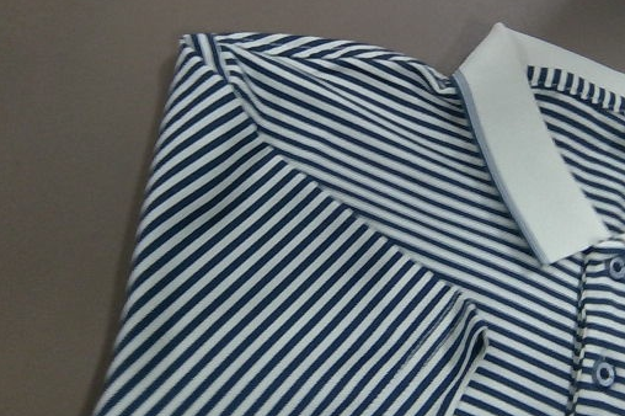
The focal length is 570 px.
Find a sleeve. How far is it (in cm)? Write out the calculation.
Position in the image: (284, 334)
Edge pixels: (137, 243), (483, 332)
Span in pixels = √((483 - 137)² + (332 - 243)²) = 357 px
Physical span ≈ 13.9 cm
Distance from the camera = focal length · physical span / span in pixels = 570 · 13.9 / 357 = 22.2 cm
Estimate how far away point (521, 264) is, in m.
0.260
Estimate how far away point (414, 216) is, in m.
0.255
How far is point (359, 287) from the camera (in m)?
0.237
